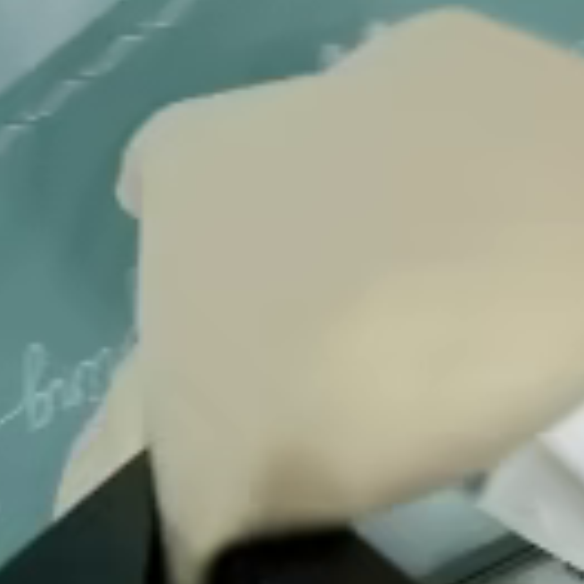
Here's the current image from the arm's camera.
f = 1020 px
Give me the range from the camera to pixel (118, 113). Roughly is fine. Judging by eye, pixel (118, 113) is 49 centimetres from the camera.
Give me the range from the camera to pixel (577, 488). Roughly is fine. Judging by eye, pixel (577, 488) is 48 centimetres from the camera.
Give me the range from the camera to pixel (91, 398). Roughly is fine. Judging by eye, pixel (91, 398) is 52 centimetres from the camera.
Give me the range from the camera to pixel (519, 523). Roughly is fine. Judging by eye, pixel (519, 523) is 49 centimetres from the camera.
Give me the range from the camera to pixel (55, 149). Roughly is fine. Judging by eye, pixel (55, 149) is 50 centimetres from the camera.
